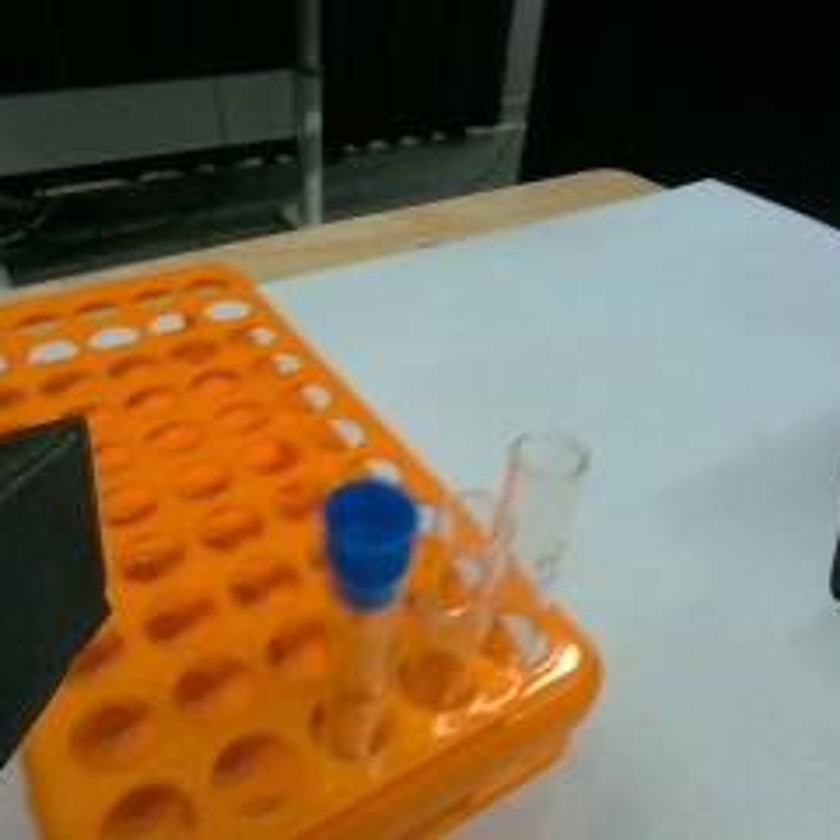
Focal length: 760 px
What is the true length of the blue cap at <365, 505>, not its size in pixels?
2.3 cm or so.

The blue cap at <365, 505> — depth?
12.9 cm from the camera.

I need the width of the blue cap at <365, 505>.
About 1.4 cm across.

